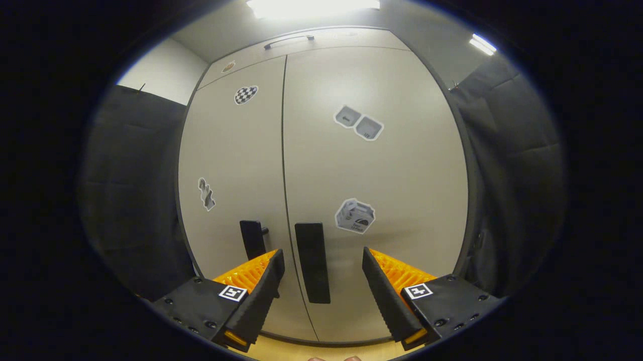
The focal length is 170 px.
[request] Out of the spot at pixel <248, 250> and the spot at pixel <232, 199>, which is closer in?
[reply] It looks like the spot at pixel <248, 250> is nearer.
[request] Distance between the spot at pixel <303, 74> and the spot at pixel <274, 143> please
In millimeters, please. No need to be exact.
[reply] Approximately 145 millimeters.
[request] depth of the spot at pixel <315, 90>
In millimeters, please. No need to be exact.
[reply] Roughly 202 millimeters.
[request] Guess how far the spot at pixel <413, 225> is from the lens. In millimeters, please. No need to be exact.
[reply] Somewhere near 182 millimeters.
